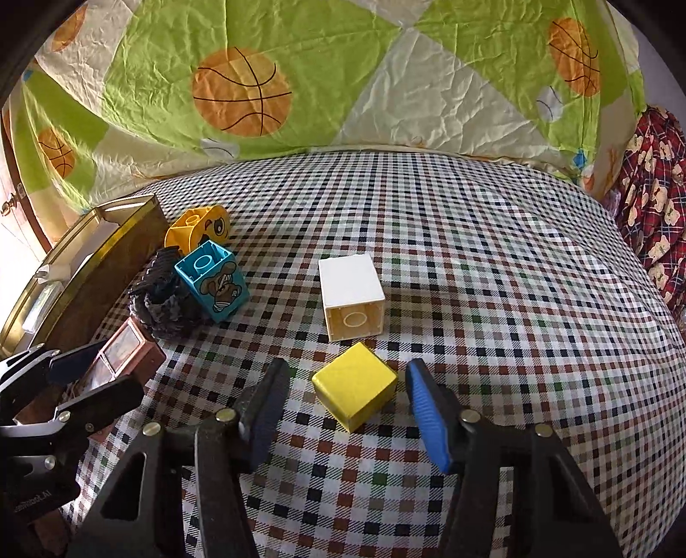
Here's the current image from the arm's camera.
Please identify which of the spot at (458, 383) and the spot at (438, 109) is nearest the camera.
Pretty sure it's the spot at (458, 383).
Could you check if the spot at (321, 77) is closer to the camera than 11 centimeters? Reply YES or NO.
NO
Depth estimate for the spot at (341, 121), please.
Around 32.2 centimeters.
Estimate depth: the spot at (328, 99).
The spot at (328, 99) sits about 29.5 centimeters away.
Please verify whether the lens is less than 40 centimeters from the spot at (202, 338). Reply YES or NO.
YES
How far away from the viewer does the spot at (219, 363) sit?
Depth: 14.3 centimeters.
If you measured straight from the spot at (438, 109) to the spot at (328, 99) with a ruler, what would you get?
Approximately 15.9 centimeters.
